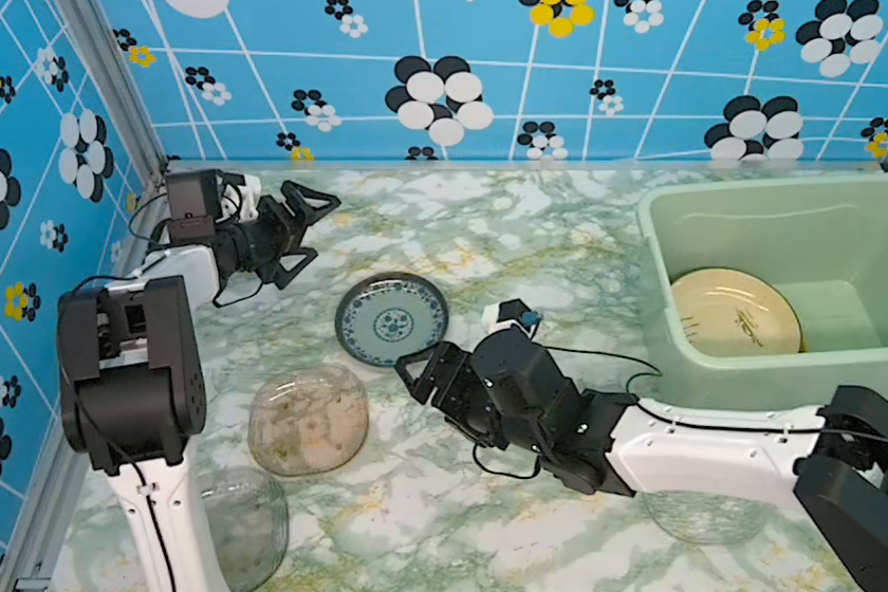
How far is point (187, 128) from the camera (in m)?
1.22
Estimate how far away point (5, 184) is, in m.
0.90
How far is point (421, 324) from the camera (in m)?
1.04
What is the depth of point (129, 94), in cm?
114.1
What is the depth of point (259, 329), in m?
1.04
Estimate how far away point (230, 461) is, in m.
0.93
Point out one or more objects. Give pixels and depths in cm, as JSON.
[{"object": "beige bamboo print plate", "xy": [723, 310], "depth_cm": 101.3}]
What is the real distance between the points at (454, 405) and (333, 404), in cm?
25.7
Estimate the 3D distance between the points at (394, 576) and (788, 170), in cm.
84.8
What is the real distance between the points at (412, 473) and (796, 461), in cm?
51.7
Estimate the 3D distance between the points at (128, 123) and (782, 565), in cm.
106.7
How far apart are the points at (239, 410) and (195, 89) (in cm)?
49.5
